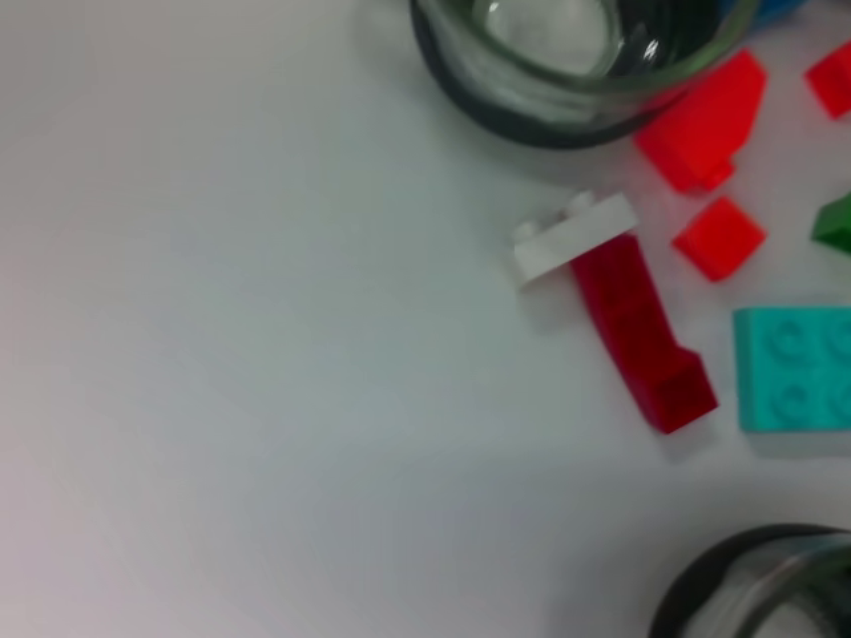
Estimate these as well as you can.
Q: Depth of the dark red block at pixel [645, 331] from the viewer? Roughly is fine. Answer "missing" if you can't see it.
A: 20 cm
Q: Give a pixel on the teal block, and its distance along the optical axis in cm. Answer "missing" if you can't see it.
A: [793, 366], 21 cm
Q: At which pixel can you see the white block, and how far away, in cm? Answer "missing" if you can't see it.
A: [575, 238], 21 cm
